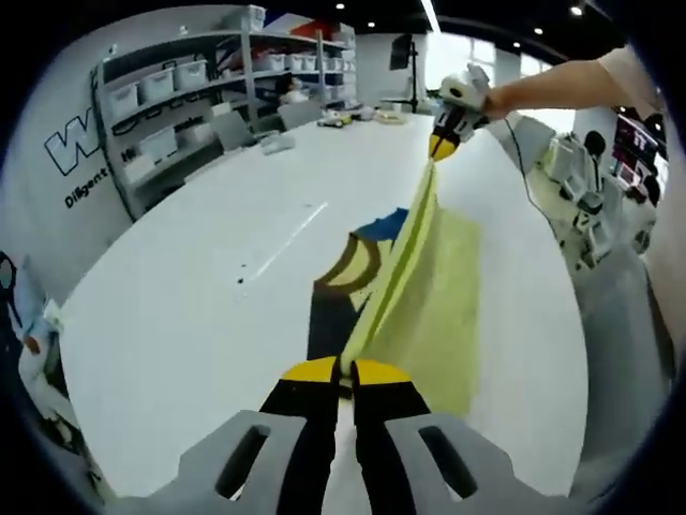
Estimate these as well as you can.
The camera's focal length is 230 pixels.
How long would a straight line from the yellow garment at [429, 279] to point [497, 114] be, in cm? About 33.6 centimetres apart.
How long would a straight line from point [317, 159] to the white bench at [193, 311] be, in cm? About 59.1 centimetres apart.
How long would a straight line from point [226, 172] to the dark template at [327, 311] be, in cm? About 68.6 centimetres apart.
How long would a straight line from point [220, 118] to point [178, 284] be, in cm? About 198.9 centimetres apart.
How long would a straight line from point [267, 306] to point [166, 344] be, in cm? About 17.6 centimetres apart.
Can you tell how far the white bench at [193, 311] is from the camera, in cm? 28.1 centimetres or so.
